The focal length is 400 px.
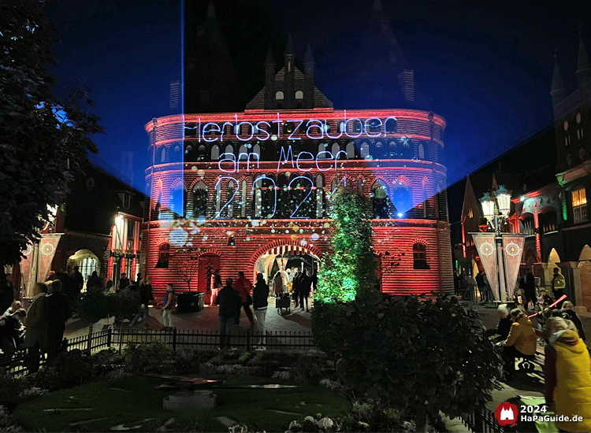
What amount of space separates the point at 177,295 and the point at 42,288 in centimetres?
1350

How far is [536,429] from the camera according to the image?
219 inches

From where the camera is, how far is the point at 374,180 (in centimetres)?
2816

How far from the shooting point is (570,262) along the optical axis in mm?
23641

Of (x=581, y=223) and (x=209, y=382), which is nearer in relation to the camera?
(x=209, y=382)

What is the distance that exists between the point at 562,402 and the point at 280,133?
25.8m

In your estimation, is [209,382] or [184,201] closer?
[209,382]

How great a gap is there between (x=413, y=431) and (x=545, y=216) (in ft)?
92.8

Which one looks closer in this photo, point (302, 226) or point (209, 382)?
point (209, 382)

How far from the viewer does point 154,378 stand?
8.62 m

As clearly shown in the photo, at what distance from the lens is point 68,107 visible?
6.86m

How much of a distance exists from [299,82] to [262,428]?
90.8 feet

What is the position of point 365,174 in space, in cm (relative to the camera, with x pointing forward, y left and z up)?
(2817, -491, 297)

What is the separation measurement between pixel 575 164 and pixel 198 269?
81.4ft

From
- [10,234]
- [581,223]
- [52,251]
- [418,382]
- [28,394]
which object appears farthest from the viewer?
[581,223]

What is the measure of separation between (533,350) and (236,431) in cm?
674

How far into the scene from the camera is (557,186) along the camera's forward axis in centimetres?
2681

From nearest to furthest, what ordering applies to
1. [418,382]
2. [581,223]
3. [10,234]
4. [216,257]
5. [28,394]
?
[418,382], [10,234], [28,394], [581,223], [216,257]

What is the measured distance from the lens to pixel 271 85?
97.7 ft

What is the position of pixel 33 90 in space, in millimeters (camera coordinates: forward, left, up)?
(6340, 4155, 1993)

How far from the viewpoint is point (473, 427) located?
214 inches

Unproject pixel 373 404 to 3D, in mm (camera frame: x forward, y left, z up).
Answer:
(6617, -1298, -3111)

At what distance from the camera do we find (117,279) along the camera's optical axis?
36344 mm
